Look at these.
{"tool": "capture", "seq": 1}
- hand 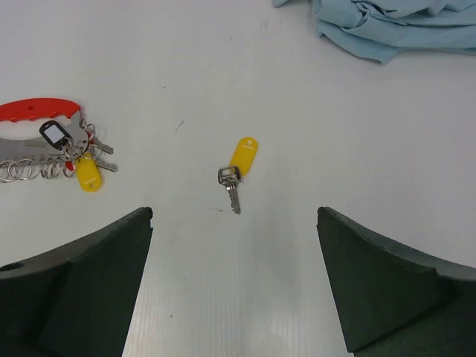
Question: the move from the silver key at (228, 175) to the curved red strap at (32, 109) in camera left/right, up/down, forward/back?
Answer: 23.2 centimeters to the left / 7.8 centimeters up / 3.3 centimeters forward

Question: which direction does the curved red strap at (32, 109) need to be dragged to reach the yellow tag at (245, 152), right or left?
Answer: right

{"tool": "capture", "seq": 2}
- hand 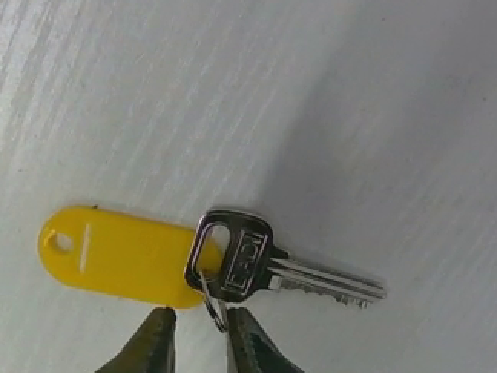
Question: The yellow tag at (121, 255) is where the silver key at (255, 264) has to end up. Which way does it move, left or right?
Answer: left

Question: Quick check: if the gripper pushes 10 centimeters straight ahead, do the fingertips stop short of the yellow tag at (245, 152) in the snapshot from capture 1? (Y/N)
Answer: Y

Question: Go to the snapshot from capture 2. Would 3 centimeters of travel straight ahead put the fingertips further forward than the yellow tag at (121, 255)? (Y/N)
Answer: Y

